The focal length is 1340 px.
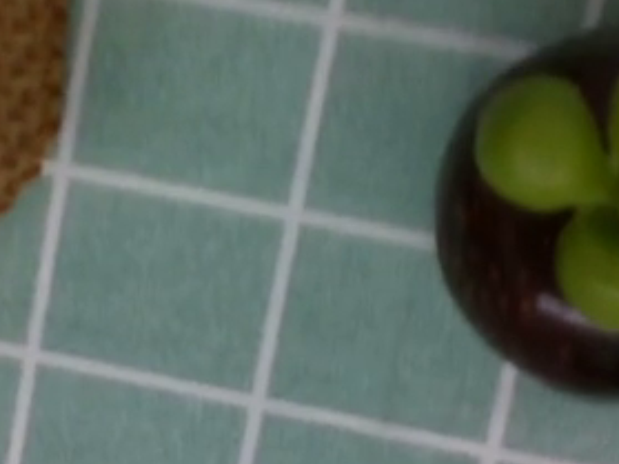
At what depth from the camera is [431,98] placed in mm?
263

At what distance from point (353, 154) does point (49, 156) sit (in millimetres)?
61

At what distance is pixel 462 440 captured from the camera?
0.271m

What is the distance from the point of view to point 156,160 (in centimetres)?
26.8

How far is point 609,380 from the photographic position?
220mm

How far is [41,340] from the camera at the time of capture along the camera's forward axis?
27.4 cm

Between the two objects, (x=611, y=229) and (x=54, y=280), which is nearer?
(x=611, y=229)

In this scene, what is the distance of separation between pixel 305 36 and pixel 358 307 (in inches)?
2.14

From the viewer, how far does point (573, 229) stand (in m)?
0.208

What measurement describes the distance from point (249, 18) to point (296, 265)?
49mm

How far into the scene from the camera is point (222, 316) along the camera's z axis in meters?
0.271

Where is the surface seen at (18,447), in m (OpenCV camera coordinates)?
(-0.061, 0.045, 0.278)

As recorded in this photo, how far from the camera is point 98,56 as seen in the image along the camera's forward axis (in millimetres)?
266

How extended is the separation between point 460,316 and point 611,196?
6.8 cm

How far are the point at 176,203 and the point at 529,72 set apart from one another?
80 mm

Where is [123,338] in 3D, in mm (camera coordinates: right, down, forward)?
(-38, 22, 273)

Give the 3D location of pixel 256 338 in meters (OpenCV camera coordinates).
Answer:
(-0.011, 0.022, 0.271)

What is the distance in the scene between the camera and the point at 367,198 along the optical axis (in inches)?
10.48
